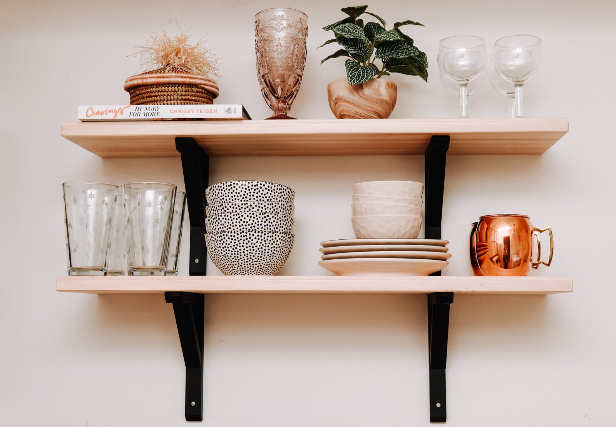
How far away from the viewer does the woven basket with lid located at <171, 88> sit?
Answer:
Around 127.1 cm.
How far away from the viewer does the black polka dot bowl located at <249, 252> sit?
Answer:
Around 123.1 cm.
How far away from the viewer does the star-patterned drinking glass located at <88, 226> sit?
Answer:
Around 125.0 cm.
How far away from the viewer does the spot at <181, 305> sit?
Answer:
Around 129.1 cm.
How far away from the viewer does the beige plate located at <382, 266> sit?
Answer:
Around 120.7 cm.
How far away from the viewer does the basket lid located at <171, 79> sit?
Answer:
Around 126.4 cm.
